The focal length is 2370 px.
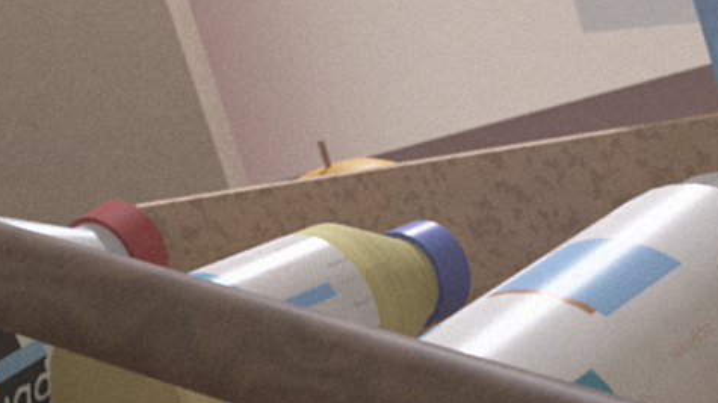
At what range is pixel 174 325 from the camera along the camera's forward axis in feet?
1.677

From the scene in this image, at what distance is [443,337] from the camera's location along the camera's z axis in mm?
526

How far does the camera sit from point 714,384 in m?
0.538

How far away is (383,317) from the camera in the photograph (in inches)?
25.35

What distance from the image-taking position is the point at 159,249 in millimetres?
691

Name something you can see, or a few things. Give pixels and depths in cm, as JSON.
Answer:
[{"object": "hammer", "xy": [141, 311], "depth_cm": 51.8}]

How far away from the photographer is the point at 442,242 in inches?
26.94

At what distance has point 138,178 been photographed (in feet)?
7.953
